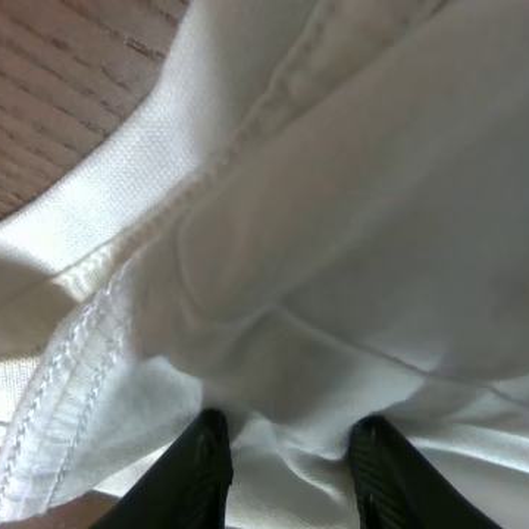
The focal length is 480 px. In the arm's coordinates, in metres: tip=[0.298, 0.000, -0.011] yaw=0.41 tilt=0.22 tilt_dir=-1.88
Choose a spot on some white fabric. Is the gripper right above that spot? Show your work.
White fabric: at (407, 218)
Going straight down, the gripper lands at: (287, 434)
Offset right in the image ≈ 0.016 m
Offset up in the image ≈ 0.051 m
Image right, in the arm's axes = (cos(yaw), sin(yaw)) = (cos(0.41), sin(0.41)) = (0.917, 0.399)
Image up, in the arm's axes = (-sin(yaw), cos(yaw)) = (-0.399, 0.917)
Move = offset right * image right + offset up * image up = 0.016 * (0.917, 0.399) + 0.051 * (-0.399, 0.917) = (-0.006, 0.053) m
Target = tip + move = (0.298, 0.000) + (-0.006, 0.053) = (0.292, 0.053) m
Length of the move = sqrt((-0.006)^2 + 0.053^2) = 0.053 m
Lined up (within 0.02 m)? 0.053 >= 0.02, so no
